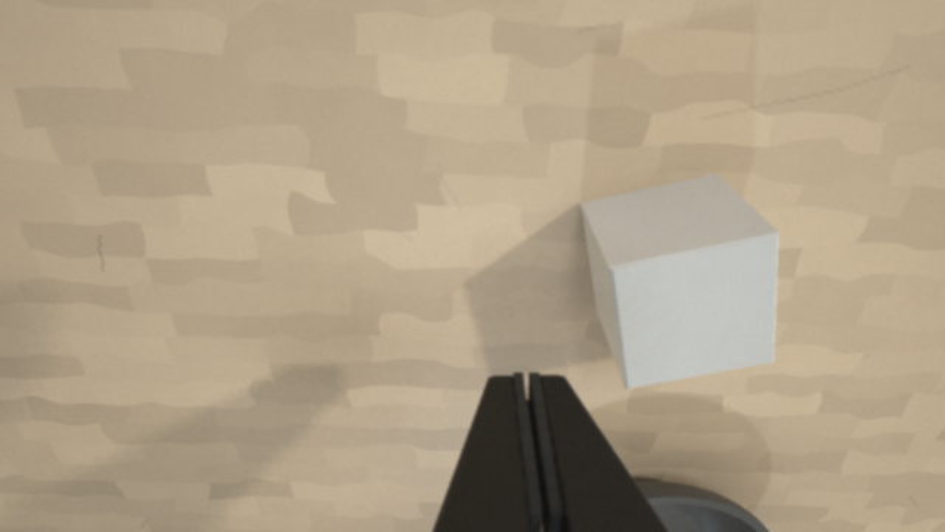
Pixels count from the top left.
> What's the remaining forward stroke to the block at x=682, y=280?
2.0 centimeters
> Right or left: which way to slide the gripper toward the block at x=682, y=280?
right
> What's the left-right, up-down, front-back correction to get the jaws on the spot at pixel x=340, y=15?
3.6 centimeters to the left / 5.6 centimeters up / 5.3 centimeters forward
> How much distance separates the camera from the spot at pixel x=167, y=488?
19.2 centimeters
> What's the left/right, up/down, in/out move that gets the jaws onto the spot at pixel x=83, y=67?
9.4 centimeters to the left / 4.6 centimeters up / 5.3 centimeters forward
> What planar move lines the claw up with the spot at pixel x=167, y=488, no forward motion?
11.1 centimeters to the left / 9.0 centimeters down
